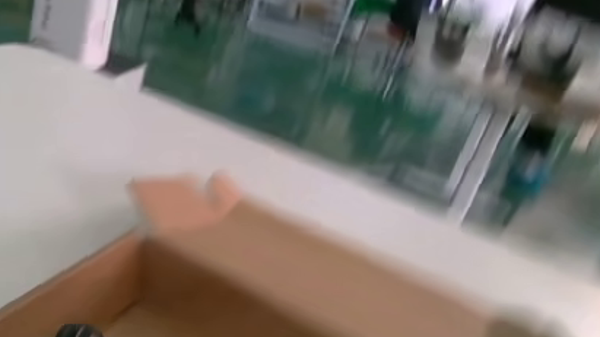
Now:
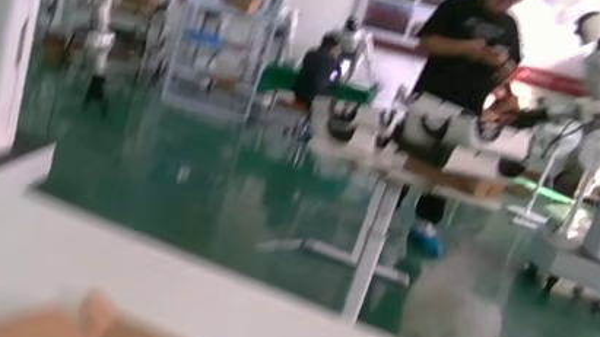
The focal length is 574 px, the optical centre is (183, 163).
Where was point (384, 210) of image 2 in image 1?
[489, 139]
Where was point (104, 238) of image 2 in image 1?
[218, 132]
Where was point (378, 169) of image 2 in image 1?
[485, 98]
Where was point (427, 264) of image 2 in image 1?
[526, 201]
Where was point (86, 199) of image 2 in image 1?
hidden
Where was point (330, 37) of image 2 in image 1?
out of view
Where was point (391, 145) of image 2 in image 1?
[503, 72]
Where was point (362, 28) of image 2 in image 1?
out of view
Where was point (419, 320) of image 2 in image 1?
hidden
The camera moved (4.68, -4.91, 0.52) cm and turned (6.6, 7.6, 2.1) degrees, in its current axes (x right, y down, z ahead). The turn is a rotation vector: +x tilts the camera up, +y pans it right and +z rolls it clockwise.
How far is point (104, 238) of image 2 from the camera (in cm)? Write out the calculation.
Match in image 1: (218, 132)
Lens distortion: small
Corrected for the turn = (218, 132) rotated by (-6.6, -7.6, -2.1) degrees = (142, 198)
Disparity in y = 198 − 238 = -40 px
Pixels from centre = 198 − 163 = 35 px
Depth = (focal length × move down − pixels from centre × move ahead) ÷ disparity = (574 × (-4.91) − 35 × 0.52) ÷ (-40) = (-2818.34 − 18.2) ÷ (-40) = -2836.54 ÷ (-40) = 70.9 cm
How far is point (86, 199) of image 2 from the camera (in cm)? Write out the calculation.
Match in image 1: hidden, so can't triangulate
Depth by eye ≈ 271.2 cm
